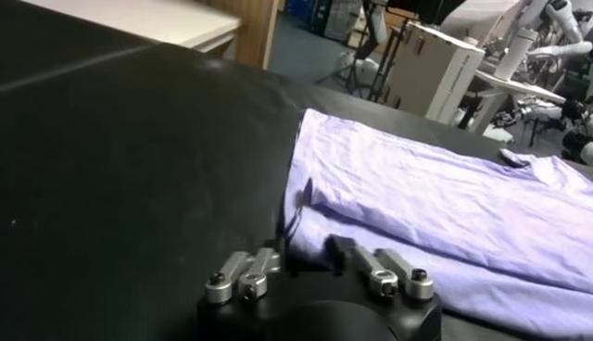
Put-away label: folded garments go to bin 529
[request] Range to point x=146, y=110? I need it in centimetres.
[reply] 34.9
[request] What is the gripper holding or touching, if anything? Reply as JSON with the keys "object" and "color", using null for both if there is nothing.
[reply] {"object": "cloth", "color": "light purple"}
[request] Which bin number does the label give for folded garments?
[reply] The label says folded garments go to bin 529.
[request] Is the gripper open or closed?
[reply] Open
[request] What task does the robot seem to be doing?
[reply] Folding laundry
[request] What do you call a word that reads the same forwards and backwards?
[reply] A palindrome
